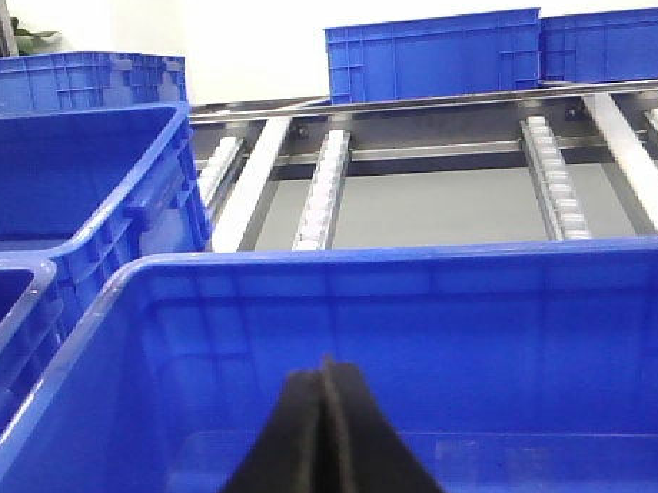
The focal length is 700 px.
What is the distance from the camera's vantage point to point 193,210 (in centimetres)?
77.0

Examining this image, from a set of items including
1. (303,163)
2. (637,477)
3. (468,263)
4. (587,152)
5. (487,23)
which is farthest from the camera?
(487,23)

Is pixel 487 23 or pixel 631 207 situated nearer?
pixel 631 207

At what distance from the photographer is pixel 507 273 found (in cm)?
45.4

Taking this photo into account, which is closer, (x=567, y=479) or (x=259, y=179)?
(x=567, y=479)

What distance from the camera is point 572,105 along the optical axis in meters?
1.077

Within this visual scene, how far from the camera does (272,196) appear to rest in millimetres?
962

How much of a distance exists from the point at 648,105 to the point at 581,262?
2.353ft

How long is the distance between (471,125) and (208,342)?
0.719m

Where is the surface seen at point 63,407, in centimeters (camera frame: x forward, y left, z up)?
(38.6, 14.5, -8.8)

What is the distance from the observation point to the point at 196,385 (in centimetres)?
53.6

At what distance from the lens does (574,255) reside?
0.443 metres

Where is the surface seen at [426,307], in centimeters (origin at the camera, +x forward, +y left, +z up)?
(47.4, -6.5, -4.1)

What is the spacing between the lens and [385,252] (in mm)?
467

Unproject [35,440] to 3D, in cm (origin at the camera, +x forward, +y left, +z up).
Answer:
(35.9, 14.9, -9.9)

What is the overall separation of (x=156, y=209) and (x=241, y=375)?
203 millimetres

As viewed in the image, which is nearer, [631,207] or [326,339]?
[326,339]

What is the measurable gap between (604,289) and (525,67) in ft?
3.490

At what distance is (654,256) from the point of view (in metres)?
0.439

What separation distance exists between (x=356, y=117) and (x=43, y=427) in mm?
836

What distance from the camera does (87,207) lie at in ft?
2.784

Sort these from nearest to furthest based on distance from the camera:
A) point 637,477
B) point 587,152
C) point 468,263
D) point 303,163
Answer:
point 468,263, point 637,477, point 587,152, point 303,163

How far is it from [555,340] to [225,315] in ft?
0.740
